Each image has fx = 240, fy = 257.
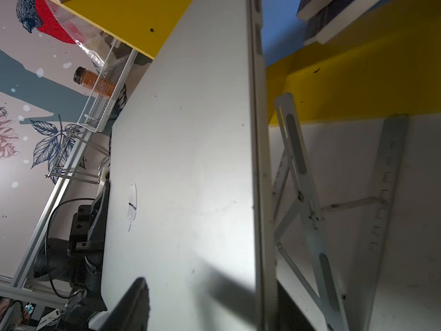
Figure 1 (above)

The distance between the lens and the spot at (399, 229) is 9 inches.
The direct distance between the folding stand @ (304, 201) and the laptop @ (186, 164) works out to 5 inches.
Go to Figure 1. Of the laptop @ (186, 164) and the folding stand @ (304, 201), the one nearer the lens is the laptop.
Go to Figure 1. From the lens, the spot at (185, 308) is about 4 inches away.
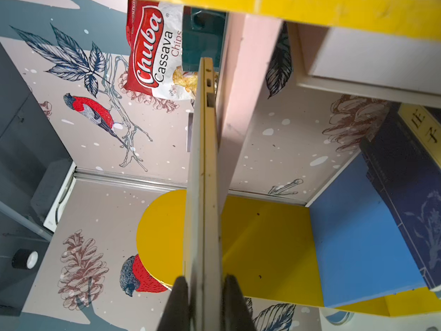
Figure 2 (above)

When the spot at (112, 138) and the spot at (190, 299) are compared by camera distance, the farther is the spot at (112, 138).
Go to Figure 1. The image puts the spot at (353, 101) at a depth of 12 inches.
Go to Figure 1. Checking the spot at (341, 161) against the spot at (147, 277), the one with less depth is the spot at (147, 277).
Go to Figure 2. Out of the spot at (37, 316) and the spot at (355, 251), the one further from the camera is the spot at (37, 316).
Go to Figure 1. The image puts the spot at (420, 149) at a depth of 9 inches.
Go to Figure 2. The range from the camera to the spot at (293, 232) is 22 inches.
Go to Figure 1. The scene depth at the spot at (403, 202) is 9 inches.
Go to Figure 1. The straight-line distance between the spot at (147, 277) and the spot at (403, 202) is 9 inches.
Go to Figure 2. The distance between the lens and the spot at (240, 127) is 5 inches.
